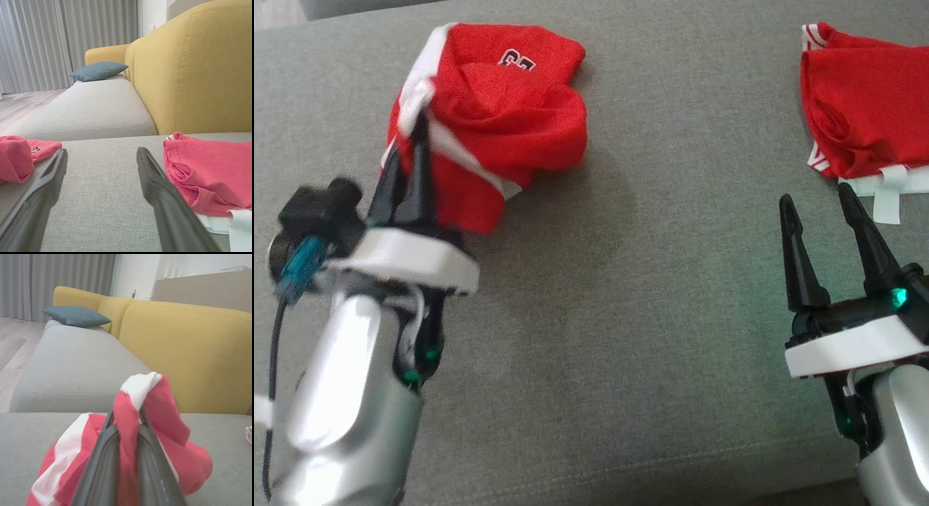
Q1. Estimate the distance from the camera to the spot at (159, 205).
A: 7.5 centimetres
B: 4.1 centimetres
A1. A

Q2. how far away is the folded red garment at pixel (242, 175) from the camera in this shot
A: 13.9 centimetres
B: 23.7 centimetres
A2. B

Q3. From the camera, how far is the spot at (102, 67)?
A: 617.1 centimetres
B: 326.9 centimetres
C: 1164.9 centimetres
D: 173.1 centimetres
A3. D

Q4. what is distance between the folded red garment at pixel (242, 175) and the spot at (43, 47)
A: 398.8 centimetres
B: 269.7 centimetres
A4. A

Q5. ok so the spot at (152, 139) and the spot at (74, 161), which one is further away from the camera in this shot
A: the spot at (152, 139)
B: the spot at (74, 161)
A5. A

Q6. how far away is the spot at (145, 16) from the camera in this shot
A: 264.4 centimetres
B: 79.6 centimetres
C: 43.7 centimetres
D: 145.1 centimetres
A6. A

Q7. I want to know how far the spot at (102, 67) is from the spot at (152, 139).
A: 504.0 centimetres
B: 147.3 centimetres
C: 221.9 centimetres
D: 334.4 centimetres
A7. B

